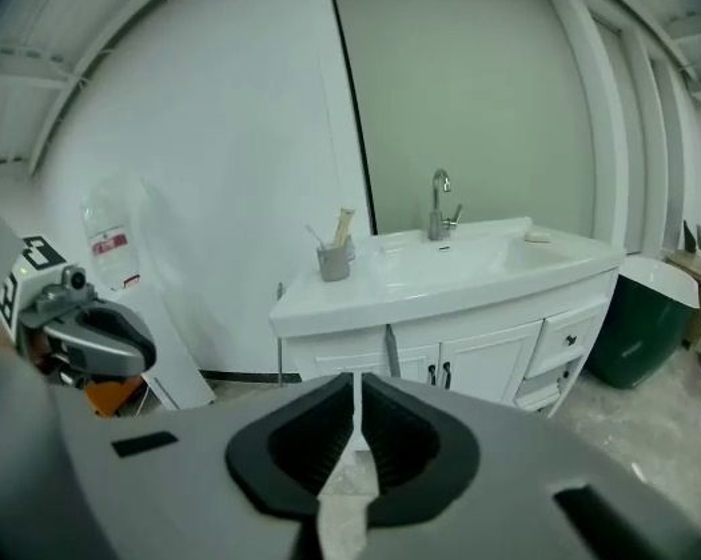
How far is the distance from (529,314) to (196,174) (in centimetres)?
135.8

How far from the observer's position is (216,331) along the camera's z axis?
1.096 meters

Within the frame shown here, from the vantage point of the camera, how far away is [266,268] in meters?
0.916

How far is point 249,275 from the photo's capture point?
0.936 metres

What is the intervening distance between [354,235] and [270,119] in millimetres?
610

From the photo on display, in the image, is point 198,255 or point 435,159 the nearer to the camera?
point 435,159

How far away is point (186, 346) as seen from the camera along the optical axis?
118.4cm

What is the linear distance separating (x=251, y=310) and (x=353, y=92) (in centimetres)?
116.4

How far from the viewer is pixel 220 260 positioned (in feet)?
3.013

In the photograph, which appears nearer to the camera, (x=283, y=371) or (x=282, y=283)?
(x=282, y=283)

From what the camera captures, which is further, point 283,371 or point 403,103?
point 283,371

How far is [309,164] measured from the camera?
73.5 centimetres

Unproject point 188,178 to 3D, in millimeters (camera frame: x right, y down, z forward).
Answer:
(-790, -491, 769)

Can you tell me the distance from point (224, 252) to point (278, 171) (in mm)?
472

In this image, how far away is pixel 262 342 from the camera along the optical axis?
1.089 meters

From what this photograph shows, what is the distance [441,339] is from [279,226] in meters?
0.754

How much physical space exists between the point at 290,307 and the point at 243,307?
0.760 m

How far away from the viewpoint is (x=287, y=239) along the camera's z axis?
2.807 ft

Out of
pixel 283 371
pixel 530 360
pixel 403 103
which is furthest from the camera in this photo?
pixel 283 371

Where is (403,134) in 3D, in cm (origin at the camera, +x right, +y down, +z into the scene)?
(23.6, -65.5, 76.7)

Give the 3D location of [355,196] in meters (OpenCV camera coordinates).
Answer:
(0.020, -0.334, 0.772)

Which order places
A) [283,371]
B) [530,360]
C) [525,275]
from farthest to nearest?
[283,371], [530,360], [525,275]

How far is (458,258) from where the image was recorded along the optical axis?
0.704 metres
